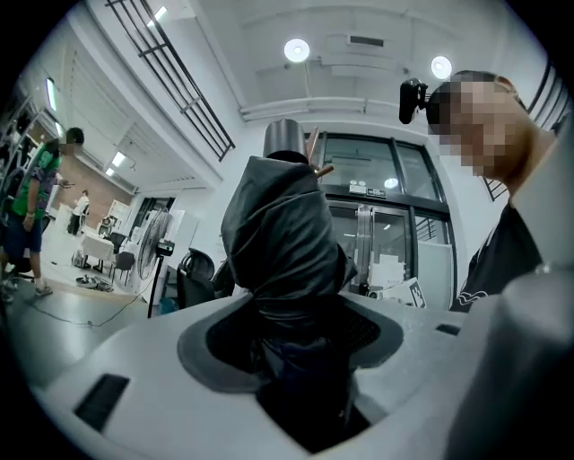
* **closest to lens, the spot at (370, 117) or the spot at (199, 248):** the spot at (199, 248)
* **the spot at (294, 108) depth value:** 2.58 m
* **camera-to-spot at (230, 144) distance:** 2.77 m
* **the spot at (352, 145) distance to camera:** 2.68 m
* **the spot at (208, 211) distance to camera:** 2.29 m
